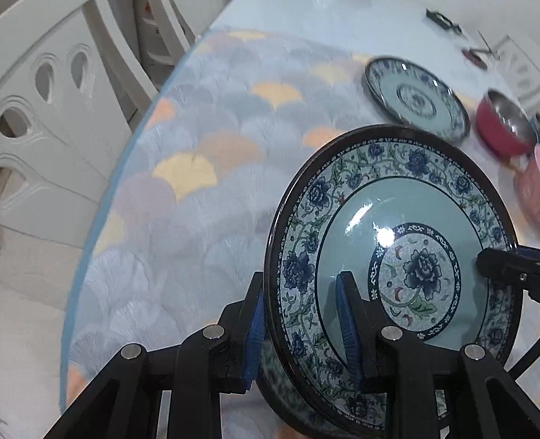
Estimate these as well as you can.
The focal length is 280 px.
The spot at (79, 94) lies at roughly 270 mm from the camera.
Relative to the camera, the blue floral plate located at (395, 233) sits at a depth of 139 mm.
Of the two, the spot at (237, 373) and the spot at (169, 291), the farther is the spot at (169, 291).
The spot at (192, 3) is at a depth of 453 mm.
